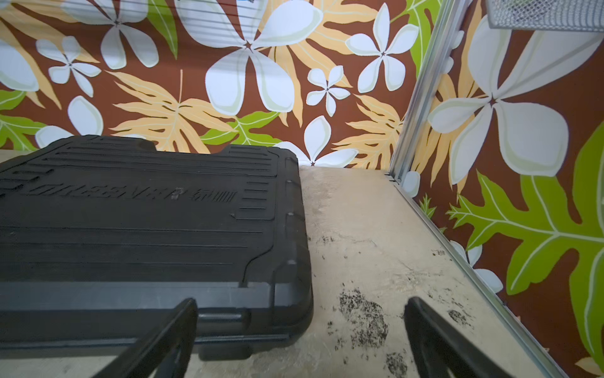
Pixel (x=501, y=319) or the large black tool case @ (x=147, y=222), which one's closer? the large black tool case @ (x=147, y=222)
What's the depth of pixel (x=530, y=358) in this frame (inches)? approx. 8.0 in
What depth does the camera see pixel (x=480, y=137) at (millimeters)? approx. 355 mm
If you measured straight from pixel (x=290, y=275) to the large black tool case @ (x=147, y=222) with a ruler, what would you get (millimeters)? approx. 141 mm
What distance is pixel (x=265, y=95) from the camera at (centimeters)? approx. 46.9 cm
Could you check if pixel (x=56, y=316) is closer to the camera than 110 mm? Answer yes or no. no
